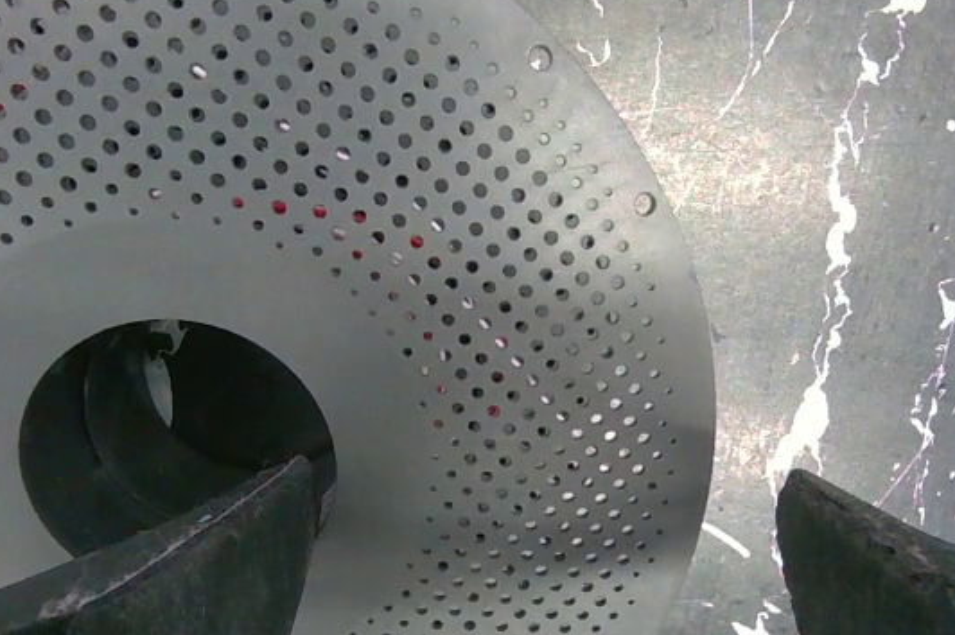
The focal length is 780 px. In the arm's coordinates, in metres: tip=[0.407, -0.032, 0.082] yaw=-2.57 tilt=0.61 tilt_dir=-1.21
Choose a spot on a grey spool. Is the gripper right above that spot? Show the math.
Grey spool: at (273, 142)
Spot straight below the gripper: (540, 476)
Error right in the image ~ -0.044 m
Error up in the image ~ 0.061 m
Image right, in the arm's axes = (cos(yaw), sin(yaw)) = (cos(-2.57), sin(-2.57)) = (-0.841, -0.541)
Image up, in the arm's axes = (-sin(yaw), cos(yaw)) = (0.541, -0.841)
Move = error right * image right + error up * image up = -0.044 * (-0.841, -0.541) + 0.061 * (0.541, -0.841) = (0.070, -0.027) m
Goal = tip + move = (0.407, -0.032) + (0.070, -0.027) = (0.477, -0.059) m
Distance to move = sqrt(0.070**2 + (-0.027)**2) = 0.075 m
Lined up (within 0.02 m)? 0.075 >= 0.02, so no
